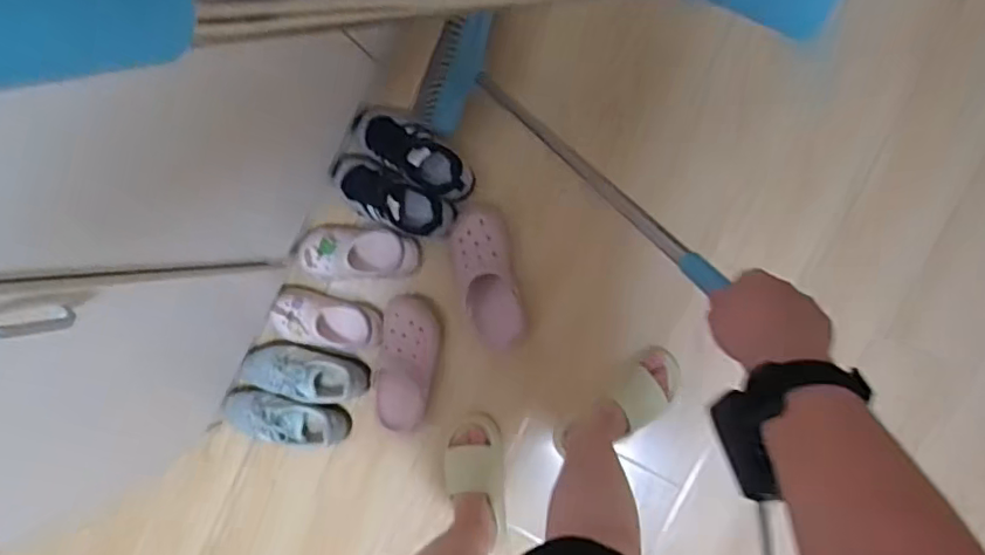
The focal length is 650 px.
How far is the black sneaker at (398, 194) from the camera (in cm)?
112.6
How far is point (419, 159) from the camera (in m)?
1.092
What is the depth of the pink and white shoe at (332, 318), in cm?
118.1
